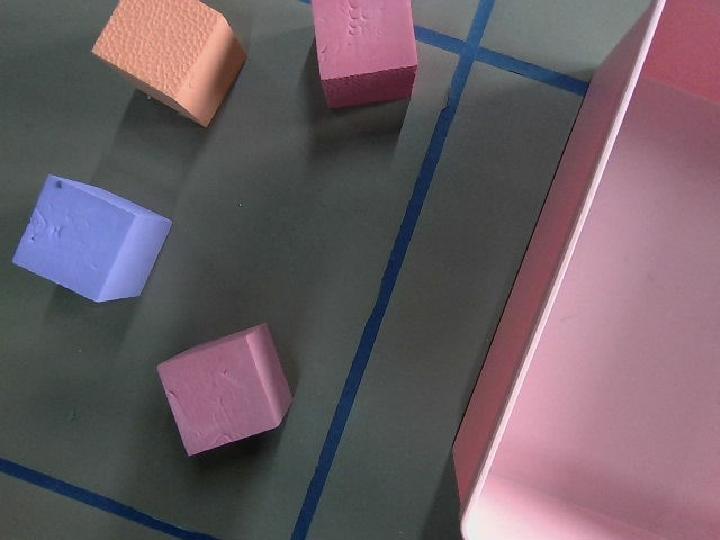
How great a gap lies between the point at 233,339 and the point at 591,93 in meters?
0.288

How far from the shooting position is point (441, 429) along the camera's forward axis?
37.3 cm

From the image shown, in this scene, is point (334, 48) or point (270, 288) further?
point (270, 288)

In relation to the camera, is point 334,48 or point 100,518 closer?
point 334,48

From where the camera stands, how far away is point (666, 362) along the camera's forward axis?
1.201 feet

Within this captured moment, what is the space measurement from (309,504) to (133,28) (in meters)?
0.338

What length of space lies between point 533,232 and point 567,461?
6.48 inches

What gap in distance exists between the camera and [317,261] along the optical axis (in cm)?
37.5

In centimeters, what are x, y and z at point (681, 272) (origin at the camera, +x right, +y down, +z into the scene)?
(22.5, 0.3, 36.5)

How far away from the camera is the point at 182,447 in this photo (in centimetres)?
37.8

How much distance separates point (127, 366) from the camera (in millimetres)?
380

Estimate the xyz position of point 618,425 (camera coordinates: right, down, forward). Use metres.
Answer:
(0.181, 0.111, 0.367)

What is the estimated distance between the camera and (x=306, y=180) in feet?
1.229

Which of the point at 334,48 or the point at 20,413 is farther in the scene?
the point at 20,413

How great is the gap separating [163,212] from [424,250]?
0.191m

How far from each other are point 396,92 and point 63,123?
243 millimetres

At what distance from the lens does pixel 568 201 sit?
0.988 feet

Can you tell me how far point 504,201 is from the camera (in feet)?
1.216

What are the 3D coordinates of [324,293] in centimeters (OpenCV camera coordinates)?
(-2.7, 1.8, 37.5)

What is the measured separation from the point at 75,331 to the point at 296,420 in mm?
174

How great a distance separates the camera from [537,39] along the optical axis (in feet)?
1.211
